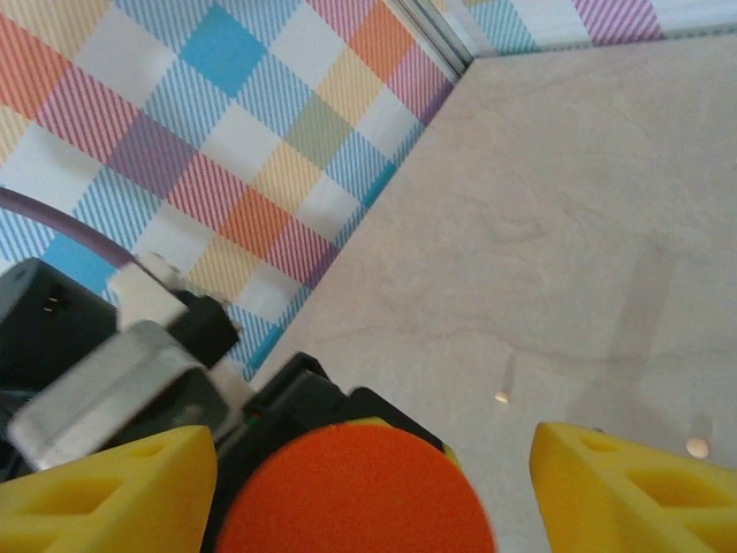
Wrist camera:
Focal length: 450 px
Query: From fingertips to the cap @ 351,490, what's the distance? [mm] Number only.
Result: 10
